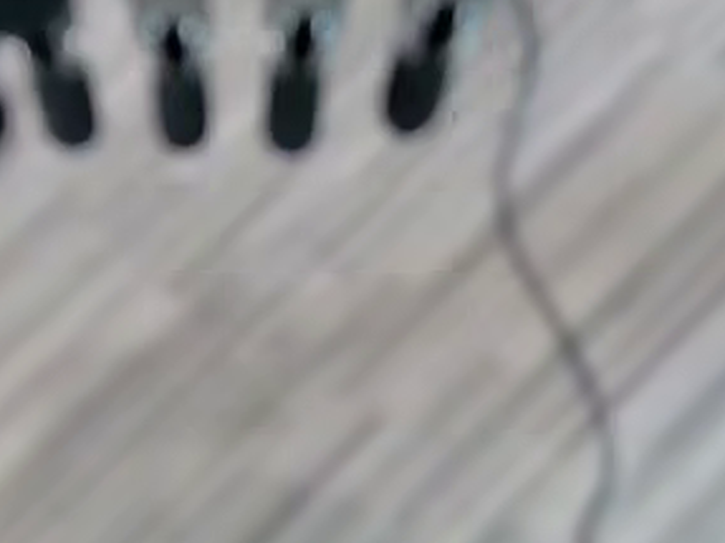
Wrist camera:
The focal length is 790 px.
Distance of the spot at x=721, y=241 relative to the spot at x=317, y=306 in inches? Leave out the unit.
12.3

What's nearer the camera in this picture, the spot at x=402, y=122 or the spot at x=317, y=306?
spot at x=402, y=122

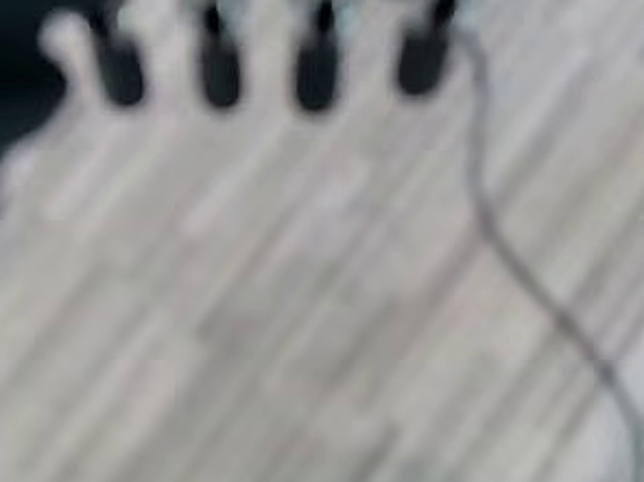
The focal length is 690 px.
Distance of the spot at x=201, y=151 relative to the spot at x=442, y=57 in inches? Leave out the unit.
22.7

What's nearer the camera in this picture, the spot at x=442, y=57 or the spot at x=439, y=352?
spot at x=442, y=57

